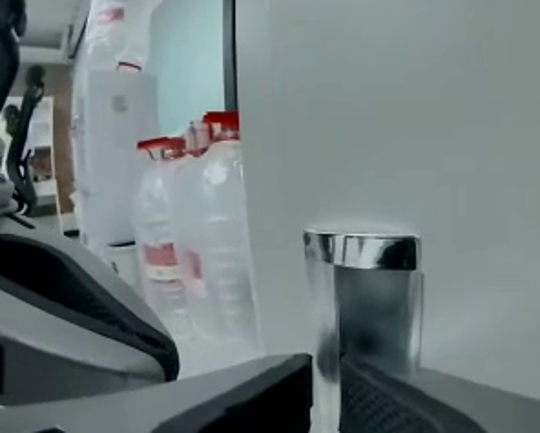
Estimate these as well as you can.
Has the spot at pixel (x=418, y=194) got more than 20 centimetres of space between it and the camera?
no

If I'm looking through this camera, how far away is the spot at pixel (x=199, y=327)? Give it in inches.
From the viewpoint of this photo, the spot at pixel (x=199, y=327) is 24.4 inches away.

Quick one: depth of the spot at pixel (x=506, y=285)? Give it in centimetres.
Seen from the camera, the spot at pixel (x=506, y=285) lies at a depth of 6.2 centimetres.

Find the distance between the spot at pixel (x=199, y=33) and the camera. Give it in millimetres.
The distance from the camera to the spot at pixel (x=199, y=33) is 1552 millimetres.

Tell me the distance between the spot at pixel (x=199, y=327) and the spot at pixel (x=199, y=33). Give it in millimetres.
From the spot at pixel (x=199, y=327) to the spot at pixel (x=199, y=33) it is 1691 millimetres.

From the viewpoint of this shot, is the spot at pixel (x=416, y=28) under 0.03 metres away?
no

